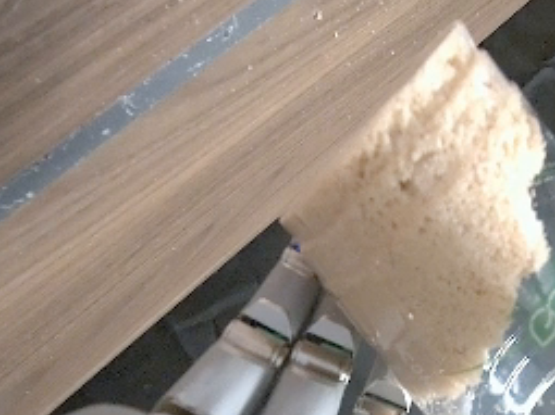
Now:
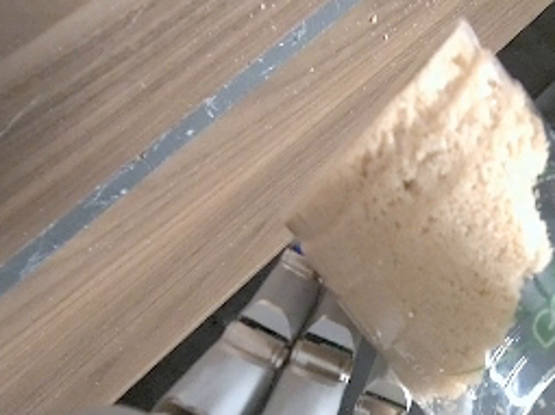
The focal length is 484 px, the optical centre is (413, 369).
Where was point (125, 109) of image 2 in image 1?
[17, 106]
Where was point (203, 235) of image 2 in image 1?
[139, 239]
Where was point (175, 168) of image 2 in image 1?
[92, 169]
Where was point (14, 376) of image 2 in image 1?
out of view
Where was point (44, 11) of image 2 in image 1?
out of view
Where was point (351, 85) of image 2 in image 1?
[300, 85]
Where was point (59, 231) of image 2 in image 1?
out of view
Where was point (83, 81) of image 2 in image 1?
out of view
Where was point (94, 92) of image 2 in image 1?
out of view
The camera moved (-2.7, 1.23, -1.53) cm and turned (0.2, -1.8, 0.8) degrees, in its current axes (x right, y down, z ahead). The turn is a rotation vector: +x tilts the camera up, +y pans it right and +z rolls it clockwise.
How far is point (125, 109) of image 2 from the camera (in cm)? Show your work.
Match in image 1: (17, 106)
Lens distortion: small, but non-square pixels can throw off triangulation
Depth ≈ 22.0 cm
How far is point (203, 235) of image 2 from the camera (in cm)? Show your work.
Match in image 1: (139, 239)
Lens distortion: small, but non-square pixels can throw off triangulation
Depth ≈ 36.8 cm
